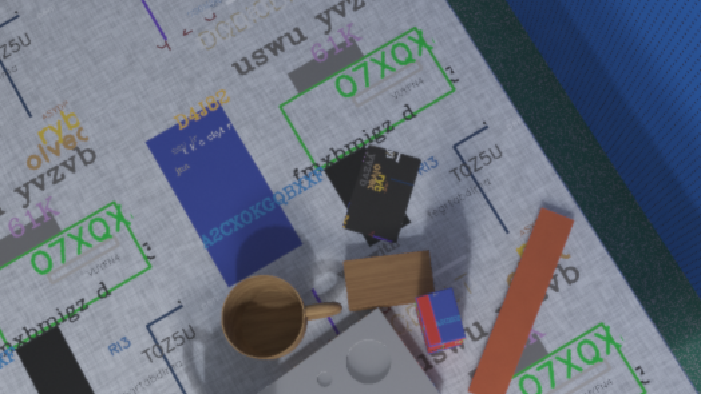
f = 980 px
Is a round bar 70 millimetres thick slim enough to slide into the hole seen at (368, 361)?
no

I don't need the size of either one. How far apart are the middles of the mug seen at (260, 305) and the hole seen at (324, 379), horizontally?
73 millimetres

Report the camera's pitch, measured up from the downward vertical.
13 deg

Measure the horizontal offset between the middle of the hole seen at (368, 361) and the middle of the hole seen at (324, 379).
43 millimetres

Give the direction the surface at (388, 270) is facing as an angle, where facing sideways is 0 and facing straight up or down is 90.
90 deg

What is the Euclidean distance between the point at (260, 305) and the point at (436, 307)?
197 millimetres

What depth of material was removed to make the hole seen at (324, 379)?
5 millimetres

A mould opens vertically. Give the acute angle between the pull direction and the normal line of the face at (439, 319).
0 deg

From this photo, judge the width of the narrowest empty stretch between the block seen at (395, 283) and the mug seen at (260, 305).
8 millimetres

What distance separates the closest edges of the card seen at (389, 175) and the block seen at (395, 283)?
14 millimetres

